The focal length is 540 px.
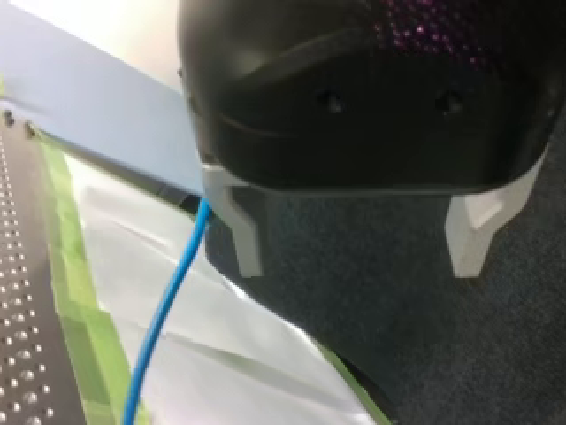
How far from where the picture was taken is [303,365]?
2.255ft

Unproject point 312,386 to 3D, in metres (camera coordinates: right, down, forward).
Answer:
(0.035, 0.212, 0.648)

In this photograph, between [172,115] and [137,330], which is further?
[172,115]

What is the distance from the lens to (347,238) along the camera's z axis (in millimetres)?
818

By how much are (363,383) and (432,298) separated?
0.164 metres

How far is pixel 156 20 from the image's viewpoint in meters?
1.461

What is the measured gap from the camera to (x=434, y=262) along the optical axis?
2.442 feet

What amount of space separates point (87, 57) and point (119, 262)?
0.736m

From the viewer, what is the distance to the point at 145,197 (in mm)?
894

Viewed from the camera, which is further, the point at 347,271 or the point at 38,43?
the point at 38,43

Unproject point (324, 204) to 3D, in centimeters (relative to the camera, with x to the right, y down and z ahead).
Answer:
(6.5, -1.2, 83.7)

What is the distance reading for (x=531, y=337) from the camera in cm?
52.1

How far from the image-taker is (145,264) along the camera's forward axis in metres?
0.654

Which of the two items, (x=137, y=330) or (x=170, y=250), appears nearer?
(x=137, y=330)

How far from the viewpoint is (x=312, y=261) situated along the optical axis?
2.718 ft

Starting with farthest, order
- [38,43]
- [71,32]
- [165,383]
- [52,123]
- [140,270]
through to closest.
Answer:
[71,32]
[38,43]
[52,123]
[140,270]
[165,383]

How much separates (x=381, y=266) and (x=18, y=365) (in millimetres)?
542

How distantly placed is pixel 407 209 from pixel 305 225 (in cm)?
16.2

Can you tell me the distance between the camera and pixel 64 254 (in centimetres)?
52.6

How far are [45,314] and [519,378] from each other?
16.89 inches

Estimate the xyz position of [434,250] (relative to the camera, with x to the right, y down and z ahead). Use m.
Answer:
(0.214, 0.054, 0.748)

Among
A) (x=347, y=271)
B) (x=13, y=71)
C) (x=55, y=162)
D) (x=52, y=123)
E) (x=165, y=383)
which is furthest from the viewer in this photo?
(x=13, y=71)

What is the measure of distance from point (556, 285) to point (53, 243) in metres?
0.497
